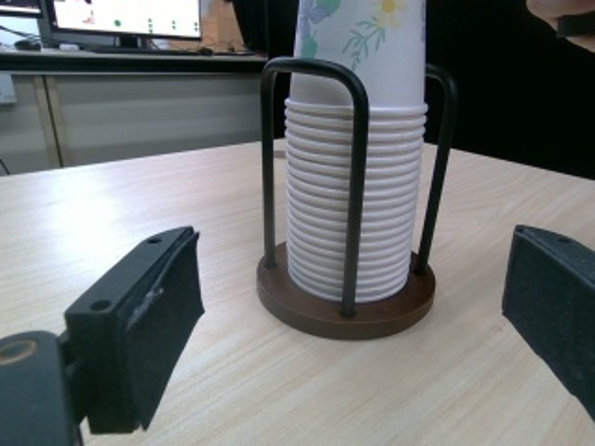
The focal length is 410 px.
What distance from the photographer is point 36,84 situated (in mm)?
1325

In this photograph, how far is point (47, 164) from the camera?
4.649 ft

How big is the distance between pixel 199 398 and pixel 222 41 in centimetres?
225.2

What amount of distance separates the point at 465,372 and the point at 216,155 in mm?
431

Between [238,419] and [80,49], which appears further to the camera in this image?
[80,49]

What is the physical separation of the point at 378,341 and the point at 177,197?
0.254 meters

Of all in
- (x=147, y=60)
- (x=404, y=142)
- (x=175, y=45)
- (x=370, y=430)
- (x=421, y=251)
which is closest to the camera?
(x=370, y=430)

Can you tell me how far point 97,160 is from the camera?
1.512 m

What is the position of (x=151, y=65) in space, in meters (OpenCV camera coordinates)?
(-0.515, -0.556, 1.443)

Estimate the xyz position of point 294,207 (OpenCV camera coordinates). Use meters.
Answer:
(-0.001, -0.008, 0.213)

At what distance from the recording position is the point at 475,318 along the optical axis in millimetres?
222

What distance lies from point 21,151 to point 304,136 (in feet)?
4.905

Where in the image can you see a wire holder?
(346, 186)

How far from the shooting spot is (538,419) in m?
0.161

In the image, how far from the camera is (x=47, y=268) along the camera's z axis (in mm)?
259

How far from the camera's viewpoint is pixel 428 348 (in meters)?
0.199

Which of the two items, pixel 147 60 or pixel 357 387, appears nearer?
pixel 357 387

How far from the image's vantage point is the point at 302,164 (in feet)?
0.649
